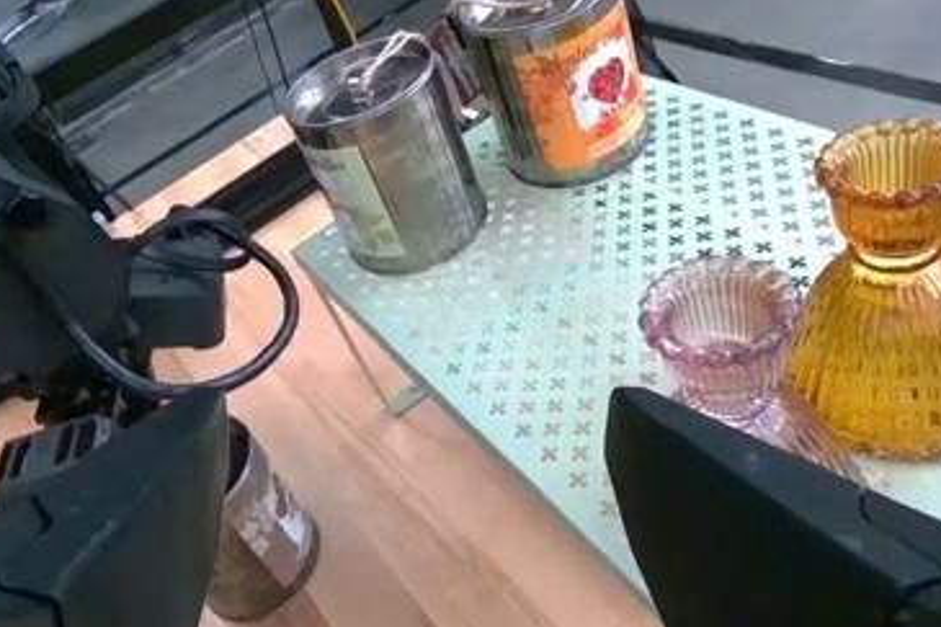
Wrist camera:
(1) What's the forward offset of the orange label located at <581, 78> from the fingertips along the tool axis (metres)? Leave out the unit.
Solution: 0.293
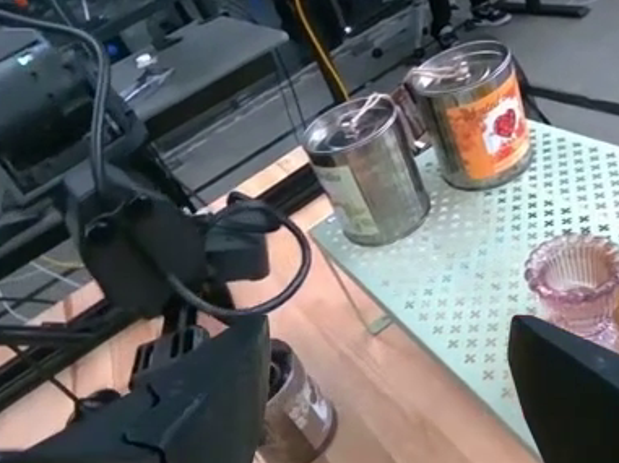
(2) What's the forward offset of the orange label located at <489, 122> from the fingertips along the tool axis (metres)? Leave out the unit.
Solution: 0.294
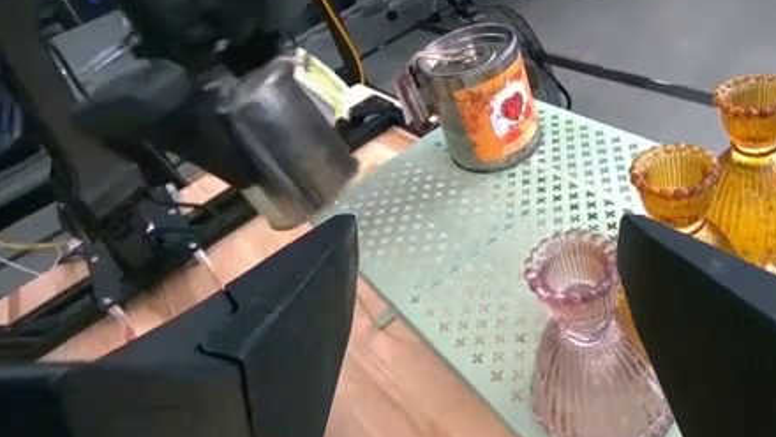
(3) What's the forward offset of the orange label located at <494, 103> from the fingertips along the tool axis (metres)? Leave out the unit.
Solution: 0.297
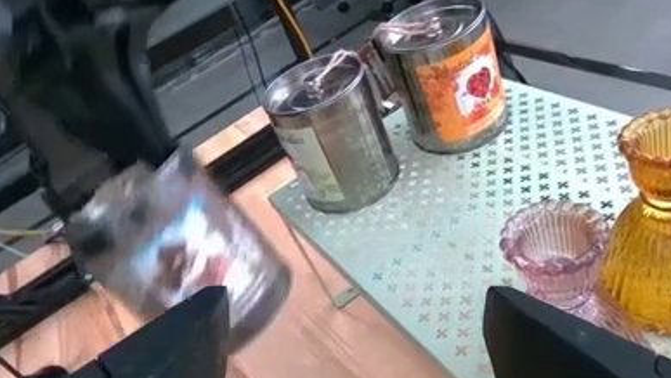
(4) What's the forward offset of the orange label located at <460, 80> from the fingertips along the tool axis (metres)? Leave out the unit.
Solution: 0.294
